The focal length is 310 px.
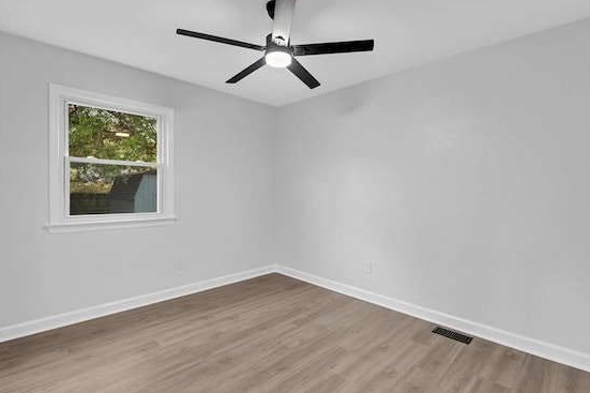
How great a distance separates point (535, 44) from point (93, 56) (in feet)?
13.1

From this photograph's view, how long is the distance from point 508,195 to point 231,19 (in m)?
2.72

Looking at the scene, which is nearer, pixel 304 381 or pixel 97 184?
pixel 304 381

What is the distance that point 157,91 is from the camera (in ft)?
11.5

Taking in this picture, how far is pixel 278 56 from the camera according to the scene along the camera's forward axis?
2.13 metres

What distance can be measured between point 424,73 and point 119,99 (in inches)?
125

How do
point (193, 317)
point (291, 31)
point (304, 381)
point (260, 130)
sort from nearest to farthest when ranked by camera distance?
1. point (304, 381)
2. point (291, 31)
3. point (193, 317)
4. point (260, 130)

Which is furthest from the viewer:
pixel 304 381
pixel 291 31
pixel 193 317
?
pixel 193 317

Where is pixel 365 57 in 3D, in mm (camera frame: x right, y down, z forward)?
(692, -1357, 2959)

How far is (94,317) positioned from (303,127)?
3.31 meters

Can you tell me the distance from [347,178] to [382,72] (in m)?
1.28

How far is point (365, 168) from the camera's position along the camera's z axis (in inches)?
143

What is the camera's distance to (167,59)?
3100mm

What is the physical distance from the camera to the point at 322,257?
13.6 ft

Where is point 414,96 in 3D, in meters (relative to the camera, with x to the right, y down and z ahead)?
(1.27, -1.05, 3.19)

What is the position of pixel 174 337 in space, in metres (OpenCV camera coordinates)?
(-1.06, 1.24, 2.71)

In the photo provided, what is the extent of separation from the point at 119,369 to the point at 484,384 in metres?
2.57

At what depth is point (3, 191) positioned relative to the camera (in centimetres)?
263

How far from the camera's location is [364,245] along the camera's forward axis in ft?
12.0

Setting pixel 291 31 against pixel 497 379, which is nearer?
pixel 497 379

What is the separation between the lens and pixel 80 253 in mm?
3023

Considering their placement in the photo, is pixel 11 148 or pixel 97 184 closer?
pixel 11 148

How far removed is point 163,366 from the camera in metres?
2.28
